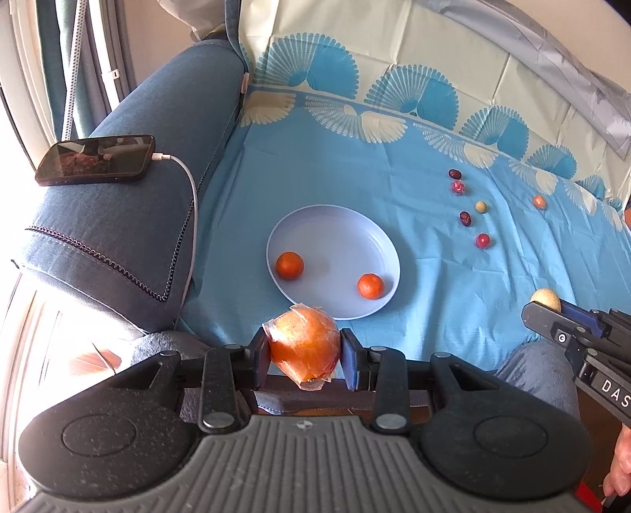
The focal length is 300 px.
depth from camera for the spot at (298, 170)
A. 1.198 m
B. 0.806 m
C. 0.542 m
C

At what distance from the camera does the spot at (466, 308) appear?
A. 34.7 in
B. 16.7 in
B

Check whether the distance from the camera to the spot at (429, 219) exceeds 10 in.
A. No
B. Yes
B

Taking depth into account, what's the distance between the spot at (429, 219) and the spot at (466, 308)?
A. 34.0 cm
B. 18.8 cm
B

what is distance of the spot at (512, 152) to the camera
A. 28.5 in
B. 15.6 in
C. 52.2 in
A

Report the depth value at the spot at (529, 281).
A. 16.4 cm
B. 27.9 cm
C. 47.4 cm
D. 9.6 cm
C

